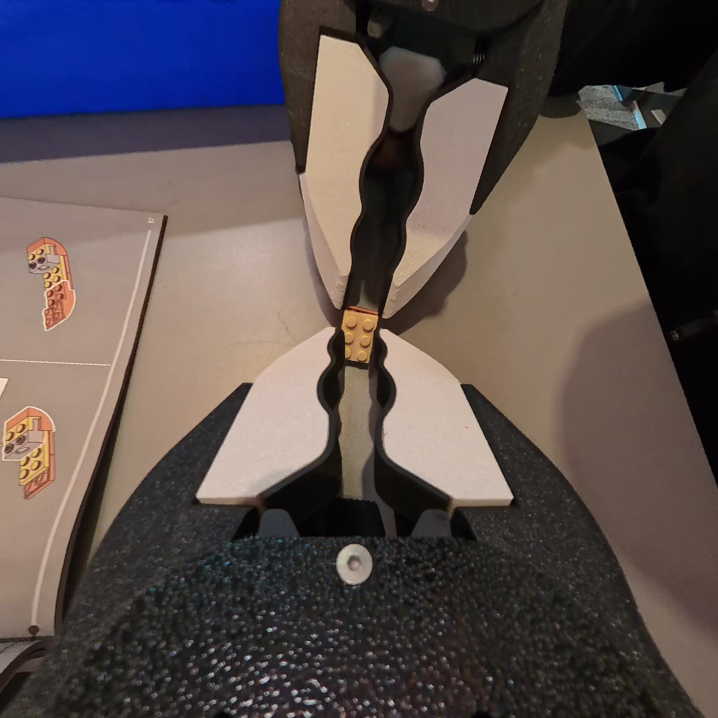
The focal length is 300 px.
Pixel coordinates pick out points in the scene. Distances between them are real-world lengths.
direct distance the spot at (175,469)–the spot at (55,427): 4 inches
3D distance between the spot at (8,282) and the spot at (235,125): 6 inches
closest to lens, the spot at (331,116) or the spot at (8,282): The spot at (331,116)
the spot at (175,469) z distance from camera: 3 inches
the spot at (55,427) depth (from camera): 5 inches
